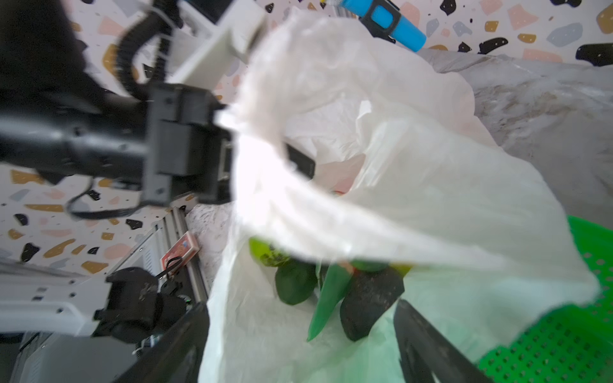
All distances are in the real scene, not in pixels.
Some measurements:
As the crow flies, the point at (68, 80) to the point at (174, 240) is 530 mm.
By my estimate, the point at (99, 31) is 407 mm from the camera.
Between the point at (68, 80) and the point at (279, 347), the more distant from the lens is the point at (279, 347).
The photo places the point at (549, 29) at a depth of 354 mm.
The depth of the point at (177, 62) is 150 mm.
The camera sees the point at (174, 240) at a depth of 561 mm.
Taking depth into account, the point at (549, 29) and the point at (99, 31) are 794 mm apart.
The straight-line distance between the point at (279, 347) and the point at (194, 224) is 409 mm.
